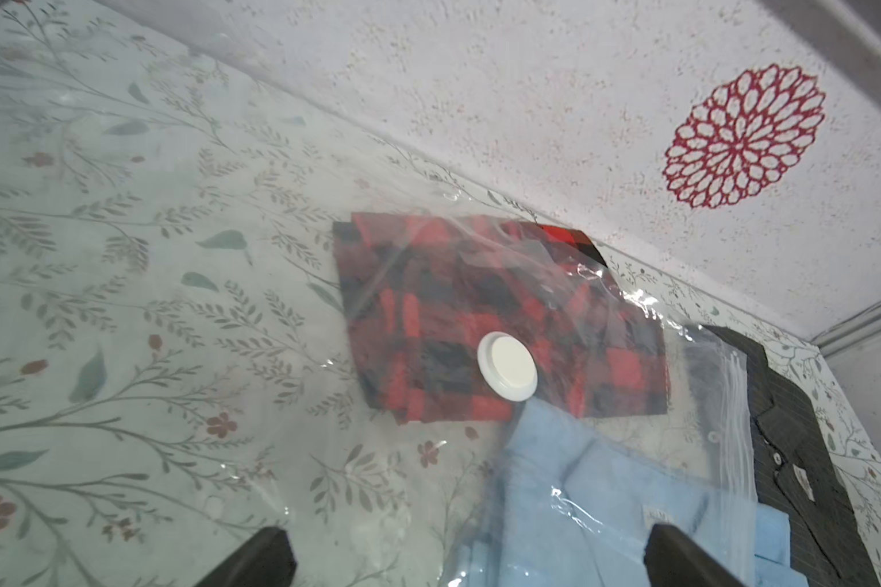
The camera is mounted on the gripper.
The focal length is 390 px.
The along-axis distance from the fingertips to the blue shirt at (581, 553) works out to four inches.
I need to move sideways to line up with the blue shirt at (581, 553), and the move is three inches to the right.
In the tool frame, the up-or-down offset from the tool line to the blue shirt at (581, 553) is six inches down.
